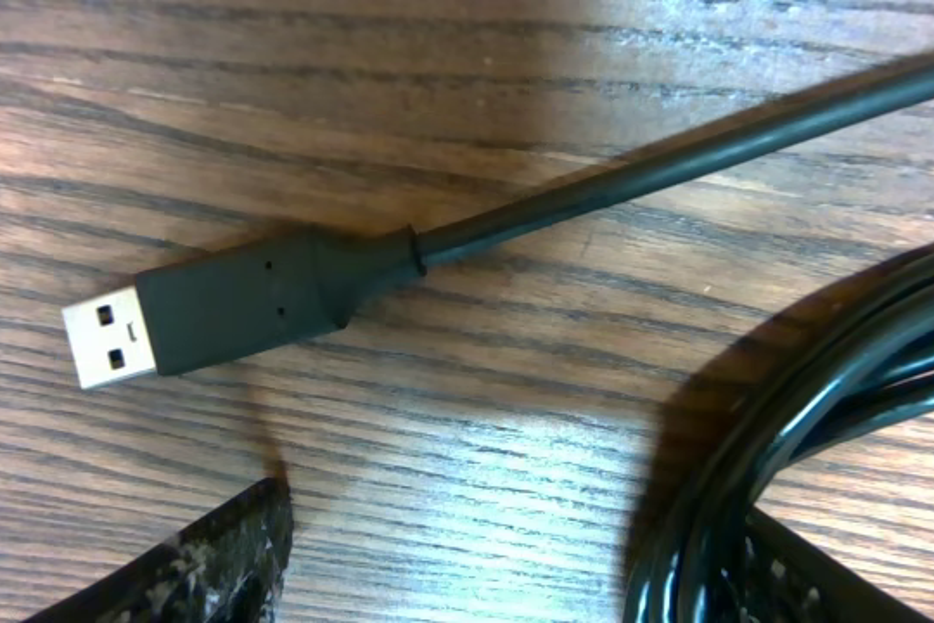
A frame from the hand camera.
Starting from the current fingertip position, how should the arm move in the gripper frame to reach the USB plug @ (106, 327) in inches?
2.1 to the left, 1.4 up, 0.1 back
